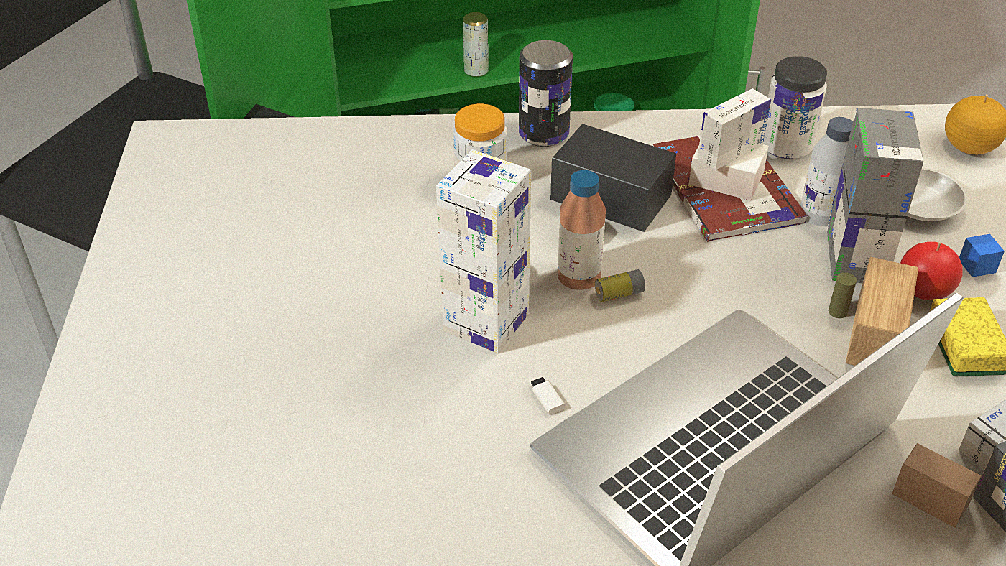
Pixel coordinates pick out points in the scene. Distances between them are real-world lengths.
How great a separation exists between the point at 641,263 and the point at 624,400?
0.731ft

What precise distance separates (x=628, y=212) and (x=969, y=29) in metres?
2.228

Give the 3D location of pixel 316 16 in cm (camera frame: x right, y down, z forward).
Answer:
(-36.5, -52.1, 228.4)

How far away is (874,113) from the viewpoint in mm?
1254

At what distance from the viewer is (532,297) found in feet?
4.254

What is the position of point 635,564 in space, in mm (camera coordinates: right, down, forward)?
(118, 251, 1042)

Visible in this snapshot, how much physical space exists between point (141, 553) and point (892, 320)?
76.1cm

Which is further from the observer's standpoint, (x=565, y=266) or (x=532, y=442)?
(x=565, y=266)

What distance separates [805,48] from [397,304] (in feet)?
7.059

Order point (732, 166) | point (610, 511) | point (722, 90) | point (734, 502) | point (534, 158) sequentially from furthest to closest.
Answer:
point (722, 90), point (534, 158), point (732, 166), point (610, 511), point (734, 502)

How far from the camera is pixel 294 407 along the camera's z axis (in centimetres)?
117.8

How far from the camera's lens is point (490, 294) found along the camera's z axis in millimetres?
1179

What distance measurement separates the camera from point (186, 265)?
4.384ft

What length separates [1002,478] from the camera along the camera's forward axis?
104.8cm

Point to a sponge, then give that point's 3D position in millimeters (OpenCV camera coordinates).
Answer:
(974, 340), at (486, 59, 1204)

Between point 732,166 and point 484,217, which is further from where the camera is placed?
point 732,166

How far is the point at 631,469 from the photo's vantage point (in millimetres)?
1105

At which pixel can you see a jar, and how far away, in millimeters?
(795, 106), 1423 millimeters

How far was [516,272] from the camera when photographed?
1199 millimetres
